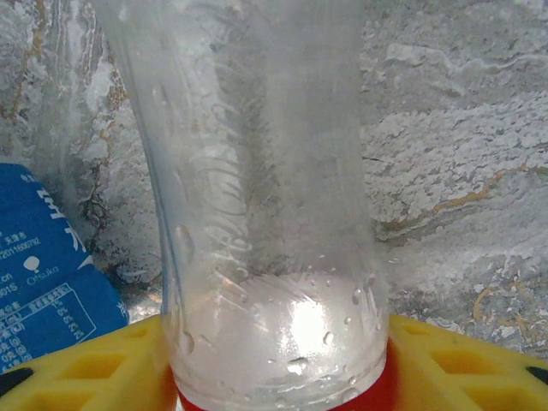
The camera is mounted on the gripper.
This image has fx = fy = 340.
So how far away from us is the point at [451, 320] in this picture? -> 12 centimeters
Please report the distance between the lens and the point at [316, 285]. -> 7 centimeters
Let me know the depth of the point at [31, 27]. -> 11 centimeters
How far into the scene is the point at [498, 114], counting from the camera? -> 10 centimeters
